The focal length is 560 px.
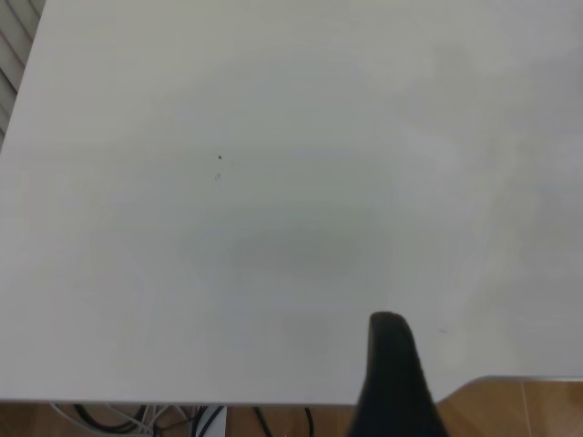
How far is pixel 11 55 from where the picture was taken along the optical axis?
0.73 meters

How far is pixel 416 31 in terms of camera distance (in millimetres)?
622

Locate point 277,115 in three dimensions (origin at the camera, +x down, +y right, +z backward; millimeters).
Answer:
(-114, -21, -578)

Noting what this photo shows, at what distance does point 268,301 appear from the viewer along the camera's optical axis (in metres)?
0.49

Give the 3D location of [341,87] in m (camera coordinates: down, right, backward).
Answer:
(-0.146, 0.046, -0.591)

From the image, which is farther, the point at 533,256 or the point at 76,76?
the point at 76,76

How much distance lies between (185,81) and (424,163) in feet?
0.87

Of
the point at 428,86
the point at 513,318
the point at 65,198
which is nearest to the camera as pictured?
the point at 513,318

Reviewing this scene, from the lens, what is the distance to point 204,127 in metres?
0.57

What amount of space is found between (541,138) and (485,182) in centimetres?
7.9

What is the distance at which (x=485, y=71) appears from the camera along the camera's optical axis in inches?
23.49

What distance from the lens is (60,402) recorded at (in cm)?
46.7

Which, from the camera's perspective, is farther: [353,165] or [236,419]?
[236,419]

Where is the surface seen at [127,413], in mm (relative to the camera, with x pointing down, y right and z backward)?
(495, -447, -1474)

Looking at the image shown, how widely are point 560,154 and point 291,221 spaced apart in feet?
0.90

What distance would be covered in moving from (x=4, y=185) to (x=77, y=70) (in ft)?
0.49

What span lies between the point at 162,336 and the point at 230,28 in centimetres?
35.1

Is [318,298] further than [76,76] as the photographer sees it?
No

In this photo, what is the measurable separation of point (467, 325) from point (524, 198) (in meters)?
0.14

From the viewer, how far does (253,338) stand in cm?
48.0

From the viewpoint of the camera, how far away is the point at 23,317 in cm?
49.1

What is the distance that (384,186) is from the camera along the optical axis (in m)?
0.54

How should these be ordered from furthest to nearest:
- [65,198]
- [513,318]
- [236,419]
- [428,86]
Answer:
[236,419], [428,86], [65,198], [513,318]
